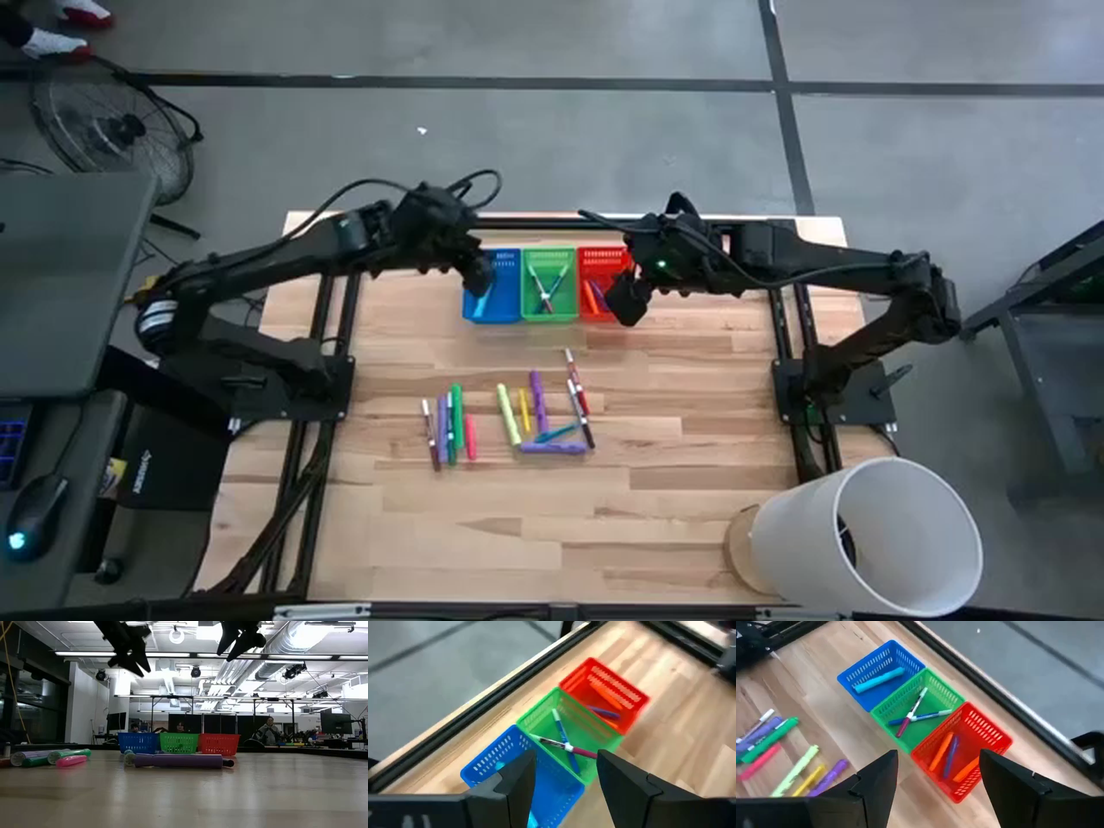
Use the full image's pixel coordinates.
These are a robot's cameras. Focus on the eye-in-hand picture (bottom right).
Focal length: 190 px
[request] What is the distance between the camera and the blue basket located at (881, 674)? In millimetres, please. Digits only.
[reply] 445
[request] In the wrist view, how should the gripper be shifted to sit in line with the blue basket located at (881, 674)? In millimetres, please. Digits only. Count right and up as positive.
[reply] [-110, 14]
